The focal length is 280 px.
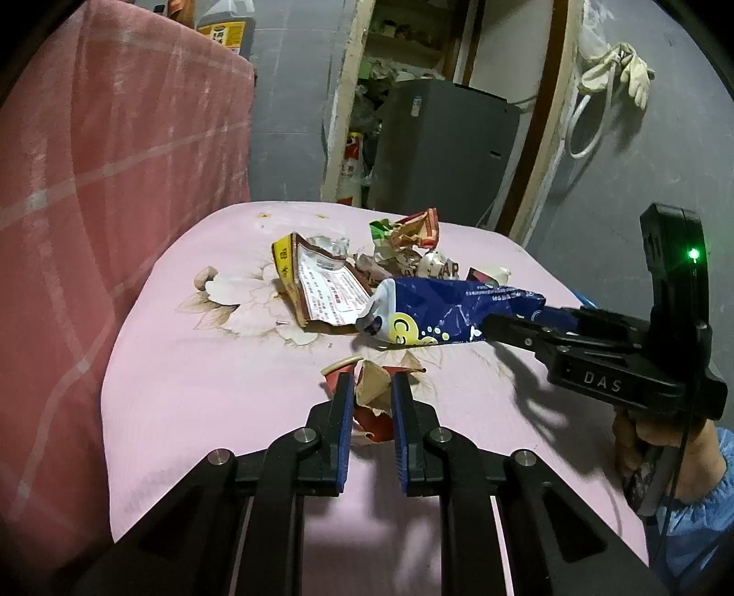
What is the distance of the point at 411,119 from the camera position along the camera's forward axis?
1004 millimetres

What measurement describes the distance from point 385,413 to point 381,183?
145.3 cm

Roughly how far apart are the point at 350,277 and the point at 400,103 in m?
1.30

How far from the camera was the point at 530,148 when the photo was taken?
2.575 feet

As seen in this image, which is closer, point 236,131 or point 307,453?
point 307,453

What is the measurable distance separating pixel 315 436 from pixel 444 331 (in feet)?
0.39

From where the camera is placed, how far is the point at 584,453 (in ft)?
0.40

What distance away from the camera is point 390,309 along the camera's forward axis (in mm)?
163

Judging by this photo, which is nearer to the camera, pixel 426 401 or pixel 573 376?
pixel 573 376

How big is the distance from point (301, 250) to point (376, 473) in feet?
0.43

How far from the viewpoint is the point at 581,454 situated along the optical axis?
0.12 metres

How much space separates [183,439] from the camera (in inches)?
4.05

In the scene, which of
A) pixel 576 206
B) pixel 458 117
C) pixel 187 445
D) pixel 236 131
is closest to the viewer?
pixel 187 445

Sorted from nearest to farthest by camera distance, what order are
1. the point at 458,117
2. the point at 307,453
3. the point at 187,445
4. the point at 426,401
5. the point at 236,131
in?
the point at 307,453
the point at 187,445
the point at 426,401
the point at 236,131
the point at 458,117

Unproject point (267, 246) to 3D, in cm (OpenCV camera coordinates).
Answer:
(-9.3, -5.7, 24.1)

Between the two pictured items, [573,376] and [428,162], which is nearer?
[573,376]

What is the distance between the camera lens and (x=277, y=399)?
0.13 metres

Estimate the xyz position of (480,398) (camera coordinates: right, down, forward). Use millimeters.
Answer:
(63, 51, 145)

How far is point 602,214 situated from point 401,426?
1.02 metres

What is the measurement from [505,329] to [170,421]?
19.9 cm

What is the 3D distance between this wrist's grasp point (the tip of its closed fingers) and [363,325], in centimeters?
3.6

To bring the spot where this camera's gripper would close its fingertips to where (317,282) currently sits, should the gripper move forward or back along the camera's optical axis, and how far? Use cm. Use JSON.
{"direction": "forward", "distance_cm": 3.7}

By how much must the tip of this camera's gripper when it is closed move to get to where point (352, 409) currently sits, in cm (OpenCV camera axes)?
(-0.6, 0.3, -3.0)

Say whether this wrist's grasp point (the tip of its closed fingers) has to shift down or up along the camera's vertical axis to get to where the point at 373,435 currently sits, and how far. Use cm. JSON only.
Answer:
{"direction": "down", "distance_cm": 1.9}

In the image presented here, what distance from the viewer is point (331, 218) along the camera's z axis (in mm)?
316

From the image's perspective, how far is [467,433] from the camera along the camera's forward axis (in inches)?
5.05

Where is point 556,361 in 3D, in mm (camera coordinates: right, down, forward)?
(91, 25, 112)
